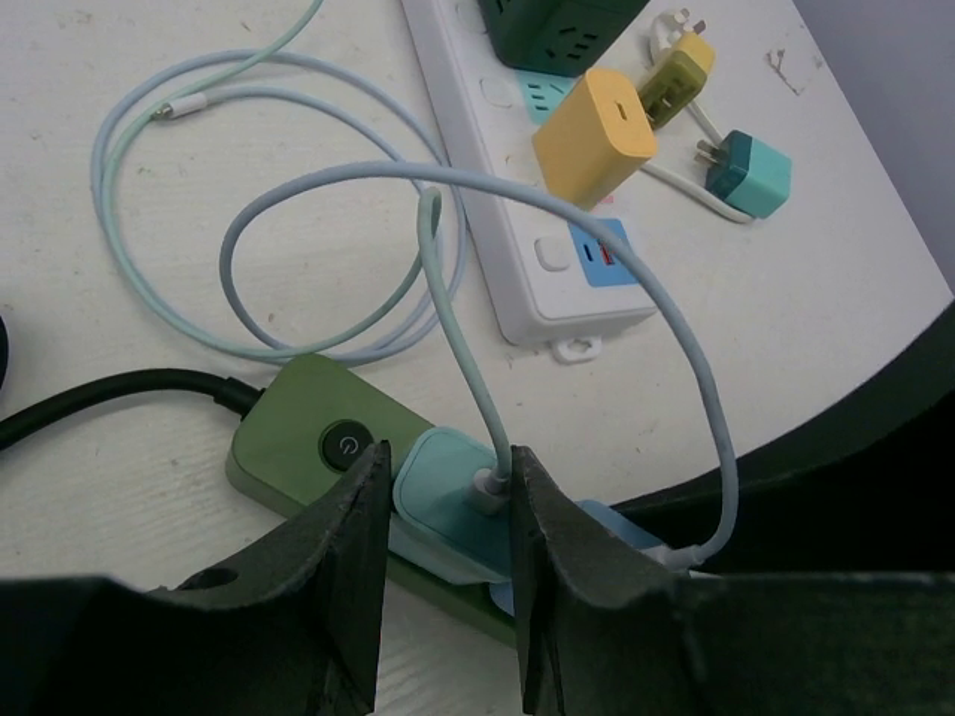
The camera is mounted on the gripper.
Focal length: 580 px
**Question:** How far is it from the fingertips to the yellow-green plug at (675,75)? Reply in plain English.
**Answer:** From the fingertips, the distance to the yellow-green plug at (675,75) comes to 11.5 inches.

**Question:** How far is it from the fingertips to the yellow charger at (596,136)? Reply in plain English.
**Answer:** From the fingertips, the distance to the yellow charger at (596,136) comes to 5.9 inches.

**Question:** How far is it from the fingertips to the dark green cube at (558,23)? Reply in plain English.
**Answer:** From the fingertips, the distance to the dark green cube at (558,23) comes to 8.0 inches.

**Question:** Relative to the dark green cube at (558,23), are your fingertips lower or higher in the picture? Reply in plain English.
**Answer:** In the picture, the fingertips appear lower than the dark green cube at (558,23).

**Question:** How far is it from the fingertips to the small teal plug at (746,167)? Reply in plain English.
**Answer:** From the fingertips, the distance to the small teal plug at (746,167) comes to 11.7 inches.

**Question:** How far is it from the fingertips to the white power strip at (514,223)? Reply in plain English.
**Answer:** From the fingertips, the distance to the white power strip at (514,223) comes to 5.0 inches.

